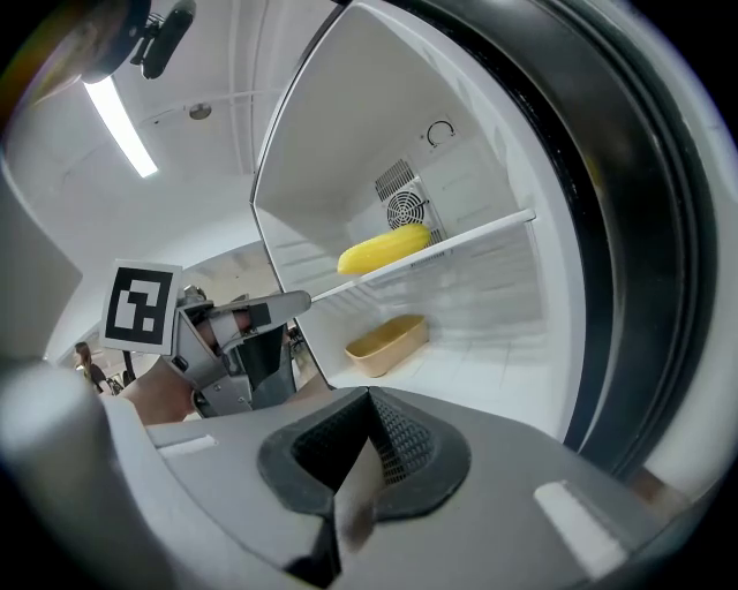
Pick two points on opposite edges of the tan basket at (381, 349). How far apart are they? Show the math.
True size ≈ 15.1 cm
Edge pixels: (357, 364), (425, 324)
Size in the image = √((425 − 357)² + (364 − 324)²) = 79 px
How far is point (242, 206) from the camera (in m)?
2.140
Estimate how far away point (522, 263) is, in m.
0.212
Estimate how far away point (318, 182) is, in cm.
32.9
